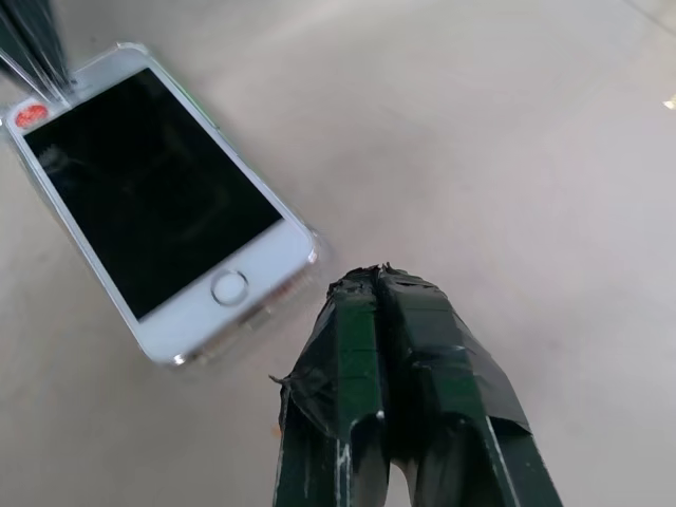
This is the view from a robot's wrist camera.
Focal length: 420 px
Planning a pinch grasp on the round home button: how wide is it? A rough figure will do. ~10 mm.
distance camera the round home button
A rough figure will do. ~119 mm.
